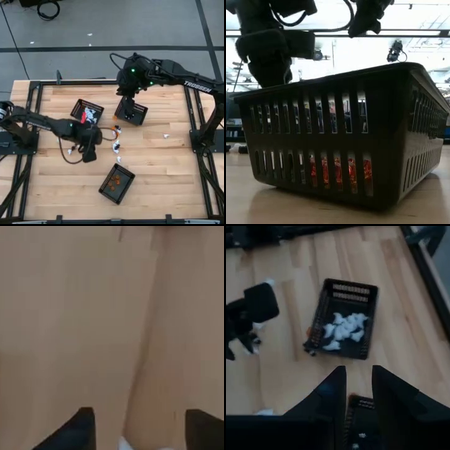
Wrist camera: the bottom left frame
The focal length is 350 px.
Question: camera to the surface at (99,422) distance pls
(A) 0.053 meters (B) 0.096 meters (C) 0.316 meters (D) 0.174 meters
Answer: D

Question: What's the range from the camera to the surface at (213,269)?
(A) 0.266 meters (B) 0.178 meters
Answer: B

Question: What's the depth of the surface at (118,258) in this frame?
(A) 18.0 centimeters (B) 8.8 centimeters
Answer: A

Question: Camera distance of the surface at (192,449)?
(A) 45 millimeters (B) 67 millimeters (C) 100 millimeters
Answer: C

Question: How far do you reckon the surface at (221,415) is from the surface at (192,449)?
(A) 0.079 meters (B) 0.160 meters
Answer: A

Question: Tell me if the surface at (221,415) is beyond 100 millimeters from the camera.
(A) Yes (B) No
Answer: A

